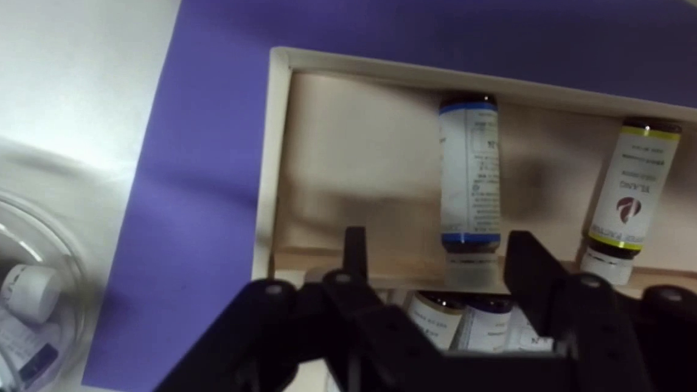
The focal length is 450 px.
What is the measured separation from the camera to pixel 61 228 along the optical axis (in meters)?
0.189

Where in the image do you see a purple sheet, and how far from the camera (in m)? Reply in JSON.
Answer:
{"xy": [192, 166], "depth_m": 0.192}

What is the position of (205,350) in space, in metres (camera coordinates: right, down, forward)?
(-0.030, 0.032, 0.093)

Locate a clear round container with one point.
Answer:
(47, 226)

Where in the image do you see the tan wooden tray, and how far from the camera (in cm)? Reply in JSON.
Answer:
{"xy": [274, 166], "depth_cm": 17.4}

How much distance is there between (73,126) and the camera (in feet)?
0.594

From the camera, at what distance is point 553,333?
0.132 meters

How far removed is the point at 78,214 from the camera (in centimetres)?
18.9

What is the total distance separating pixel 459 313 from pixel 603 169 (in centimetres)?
10.2

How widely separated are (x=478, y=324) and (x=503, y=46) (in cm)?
12.7

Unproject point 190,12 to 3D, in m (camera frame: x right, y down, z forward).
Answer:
(-0.062, -0.072, 0.179)

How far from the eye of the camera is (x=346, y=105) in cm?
18.9

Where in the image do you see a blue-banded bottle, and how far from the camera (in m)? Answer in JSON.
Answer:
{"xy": [469, 172], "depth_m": 0.180}

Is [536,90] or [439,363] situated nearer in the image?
[439,363]

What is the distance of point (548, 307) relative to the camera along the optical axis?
13.3 centimetres

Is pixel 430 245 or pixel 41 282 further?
pixel 430 245

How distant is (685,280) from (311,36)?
0.754 feet

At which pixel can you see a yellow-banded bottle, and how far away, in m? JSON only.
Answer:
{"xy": [630, 184], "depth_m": 0.201}

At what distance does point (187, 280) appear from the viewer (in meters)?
0.202

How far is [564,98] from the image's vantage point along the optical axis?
7.33 inches

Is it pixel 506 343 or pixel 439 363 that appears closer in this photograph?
pixel 439 363

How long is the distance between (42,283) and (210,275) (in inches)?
2.46
